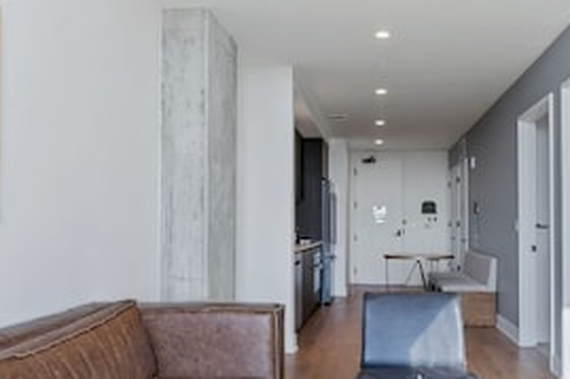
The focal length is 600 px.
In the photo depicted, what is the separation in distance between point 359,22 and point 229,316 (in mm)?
2253

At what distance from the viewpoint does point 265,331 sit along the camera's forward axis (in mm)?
2571

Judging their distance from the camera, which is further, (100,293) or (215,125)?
(215,125)

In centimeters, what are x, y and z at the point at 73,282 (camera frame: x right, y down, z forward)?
(-93, 42, 275)

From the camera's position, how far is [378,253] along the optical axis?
10.7 metres

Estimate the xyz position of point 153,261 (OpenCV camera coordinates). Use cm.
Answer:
(-78, 44, 371)

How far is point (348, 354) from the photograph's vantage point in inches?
192

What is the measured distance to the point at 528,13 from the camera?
3.72 metres

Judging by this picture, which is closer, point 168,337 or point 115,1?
point 168,337

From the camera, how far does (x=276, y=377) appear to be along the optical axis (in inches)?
102

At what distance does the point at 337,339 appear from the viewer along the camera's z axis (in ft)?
18.2

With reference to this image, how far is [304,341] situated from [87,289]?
2970 mm

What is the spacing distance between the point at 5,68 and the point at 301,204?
19.3 feet

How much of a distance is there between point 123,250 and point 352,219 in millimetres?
7820

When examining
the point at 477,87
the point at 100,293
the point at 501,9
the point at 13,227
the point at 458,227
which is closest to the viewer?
the point at 13,227

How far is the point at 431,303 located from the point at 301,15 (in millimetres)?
2017

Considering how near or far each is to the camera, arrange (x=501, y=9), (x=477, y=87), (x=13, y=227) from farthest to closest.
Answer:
(x=477, y=87) > (x=501, y=9) > (x=13, y=227)

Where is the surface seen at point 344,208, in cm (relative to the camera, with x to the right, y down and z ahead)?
(100, 32, 978)

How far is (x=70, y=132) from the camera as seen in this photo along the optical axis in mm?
2777

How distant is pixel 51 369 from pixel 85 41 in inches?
64.4

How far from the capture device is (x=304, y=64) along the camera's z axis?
16.6 ft

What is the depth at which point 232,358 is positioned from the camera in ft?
8.48

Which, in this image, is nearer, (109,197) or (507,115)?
(109,197)
